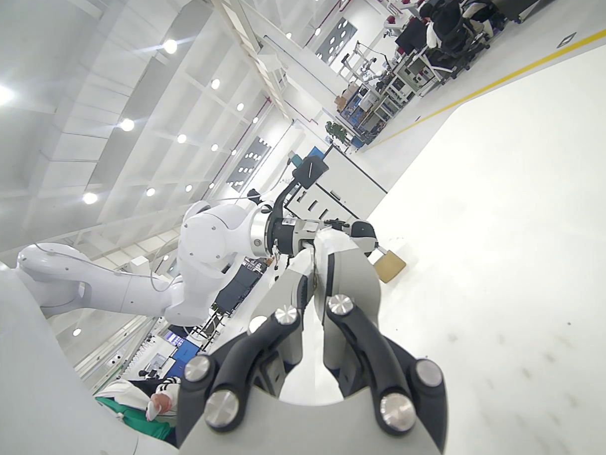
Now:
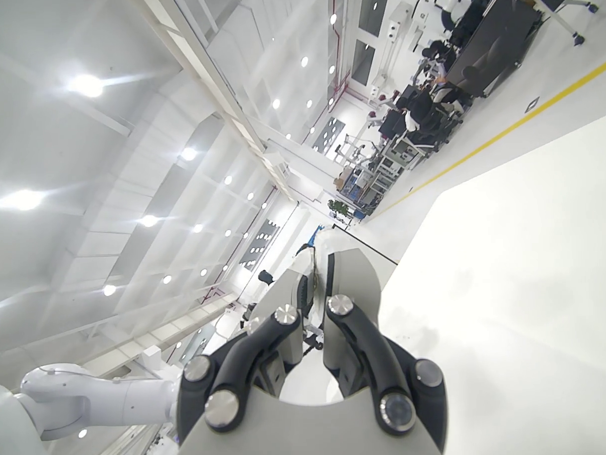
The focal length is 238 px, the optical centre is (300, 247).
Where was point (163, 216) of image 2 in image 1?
[143, 121]
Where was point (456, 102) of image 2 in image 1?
[487, 22]
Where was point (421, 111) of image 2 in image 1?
[446, 24]
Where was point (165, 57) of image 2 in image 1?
out of view
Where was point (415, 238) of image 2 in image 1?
[419, 153]
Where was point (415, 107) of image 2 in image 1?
[440, 18]
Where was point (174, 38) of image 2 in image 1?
out of view
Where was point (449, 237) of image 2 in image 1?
[456, 147]
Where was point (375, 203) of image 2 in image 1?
[376, 131]
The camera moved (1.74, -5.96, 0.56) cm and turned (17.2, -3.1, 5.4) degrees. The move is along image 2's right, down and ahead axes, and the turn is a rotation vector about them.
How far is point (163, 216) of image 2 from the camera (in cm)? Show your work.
Match in image 1: (143, 121)
Lens distortion: too large to triangulate
Depth ≈ 413.0 cm
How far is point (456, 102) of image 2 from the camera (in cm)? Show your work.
Match in image 1: (487, 22)
Lens distortion: too large to triangulate
Depth ≈ 404.9 cm
